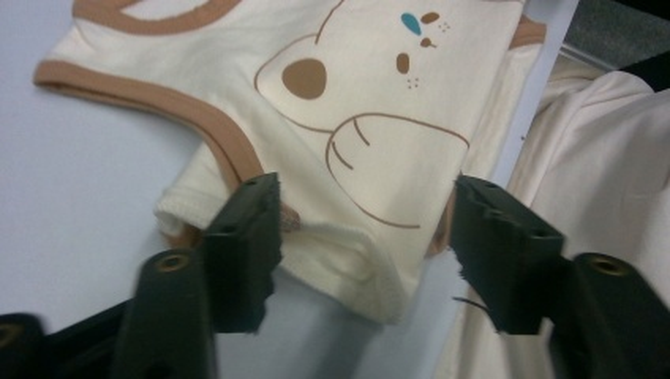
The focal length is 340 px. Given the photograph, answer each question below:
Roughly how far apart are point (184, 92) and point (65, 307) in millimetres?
99

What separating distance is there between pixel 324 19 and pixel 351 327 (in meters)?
0.155

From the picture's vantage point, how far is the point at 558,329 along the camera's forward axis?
68 mm

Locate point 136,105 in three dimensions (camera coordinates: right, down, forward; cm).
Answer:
(-9.2, -3.9, 15.7)

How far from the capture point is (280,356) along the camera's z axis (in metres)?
0.124

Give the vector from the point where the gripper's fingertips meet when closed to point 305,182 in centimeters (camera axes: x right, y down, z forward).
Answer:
(-2.2, -1.1, 2.9)

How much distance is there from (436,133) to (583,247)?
0.088 metres

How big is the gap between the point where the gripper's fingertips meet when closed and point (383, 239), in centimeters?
2.7

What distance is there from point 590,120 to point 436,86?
13.7 centimetres

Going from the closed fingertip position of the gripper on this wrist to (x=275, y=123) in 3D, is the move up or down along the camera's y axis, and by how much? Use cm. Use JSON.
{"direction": "up", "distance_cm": 3.6}

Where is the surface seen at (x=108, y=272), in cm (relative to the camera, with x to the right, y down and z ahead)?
(-8.7, 3.2, 13.1)

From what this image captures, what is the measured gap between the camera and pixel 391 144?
6.09 inches

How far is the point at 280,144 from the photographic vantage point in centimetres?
14.3

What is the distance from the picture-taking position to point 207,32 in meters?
0.188

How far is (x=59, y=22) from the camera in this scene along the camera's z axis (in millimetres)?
183

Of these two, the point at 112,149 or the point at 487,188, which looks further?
the point at 112,149

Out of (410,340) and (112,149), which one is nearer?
(410,340)

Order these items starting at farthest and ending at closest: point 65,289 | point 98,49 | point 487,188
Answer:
point 98,49, point 65,289, point 487,188

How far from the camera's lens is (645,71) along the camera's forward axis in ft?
0.929

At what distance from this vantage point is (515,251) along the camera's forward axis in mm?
72

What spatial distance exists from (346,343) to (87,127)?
0.490 ft

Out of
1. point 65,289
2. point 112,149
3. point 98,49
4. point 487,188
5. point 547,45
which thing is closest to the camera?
point 487,188

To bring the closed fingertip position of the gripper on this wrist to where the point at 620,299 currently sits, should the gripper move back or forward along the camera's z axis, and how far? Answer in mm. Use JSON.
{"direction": "back", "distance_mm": 56}

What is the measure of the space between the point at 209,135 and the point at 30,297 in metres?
0.088

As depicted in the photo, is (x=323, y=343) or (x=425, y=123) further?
(x=425, y=123)

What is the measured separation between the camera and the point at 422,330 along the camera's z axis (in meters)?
0.132

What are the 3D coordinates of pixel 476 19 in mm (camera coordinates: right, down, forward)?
(80, -97, 194)
